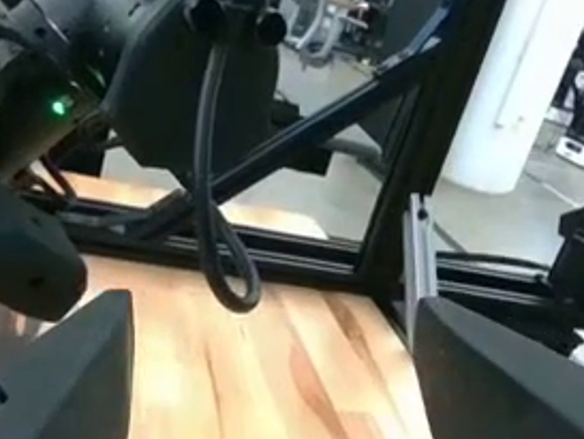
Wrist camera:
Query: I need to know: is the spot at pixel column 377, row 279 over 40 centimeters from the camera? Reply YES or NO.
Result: YES.
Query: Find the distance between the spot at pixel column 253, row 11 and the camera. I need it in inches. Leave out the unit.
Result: 9.3
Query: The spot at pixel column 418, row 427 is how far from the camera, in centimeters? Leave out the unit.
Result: 48.6
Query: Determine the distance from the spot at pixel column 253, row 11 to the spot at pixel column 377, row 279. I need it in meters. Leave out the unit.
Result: 0.436
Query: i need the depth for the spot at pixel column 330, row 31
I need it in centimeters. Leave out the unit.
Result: 434.8
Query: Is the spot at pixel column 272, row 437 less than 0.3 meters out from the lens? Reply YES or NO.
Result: NO.
